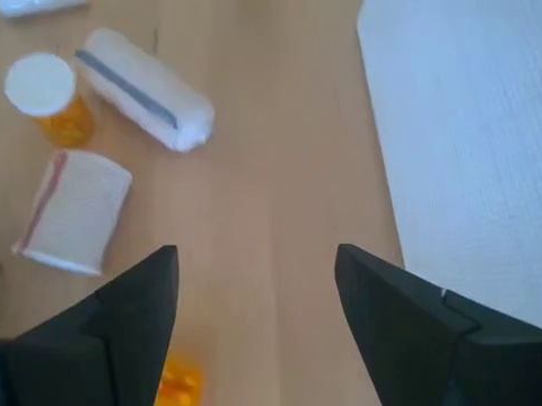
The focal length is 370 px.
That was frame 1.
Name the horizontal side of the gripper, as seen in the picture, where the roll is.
Left

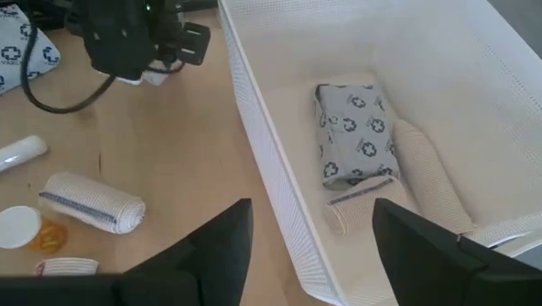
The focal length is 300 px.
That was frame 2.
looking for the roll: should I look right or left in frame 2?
Left

